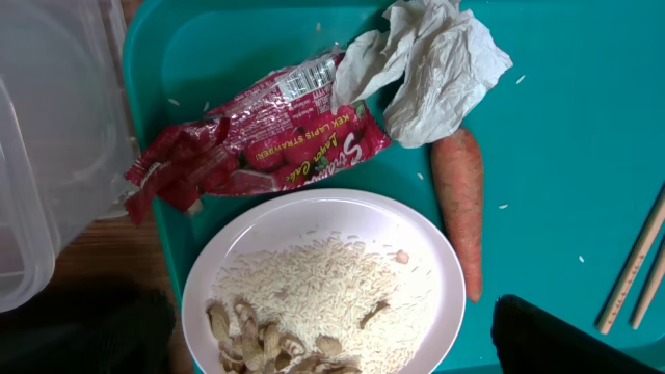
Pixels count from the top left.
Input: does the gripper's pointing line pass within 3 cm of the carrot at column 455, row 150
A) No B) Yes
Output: A
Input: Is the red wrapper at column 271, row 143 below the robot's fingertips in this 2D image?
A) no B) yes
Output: A
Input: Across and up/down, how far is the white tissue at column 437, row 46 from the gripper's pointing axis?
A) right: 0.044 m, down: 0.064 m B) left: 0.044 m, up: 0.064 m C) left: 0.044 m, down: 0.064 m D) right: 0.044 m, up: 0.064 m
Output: D
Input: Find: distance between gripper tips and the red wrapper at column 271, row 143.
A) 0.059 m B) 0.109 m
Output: B
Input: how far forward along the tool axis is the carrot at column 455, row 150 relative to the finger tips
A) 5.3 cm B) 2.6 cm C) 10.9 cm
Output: C
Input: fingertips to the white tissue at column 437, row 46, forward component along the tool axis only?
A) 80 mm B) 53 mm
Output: A
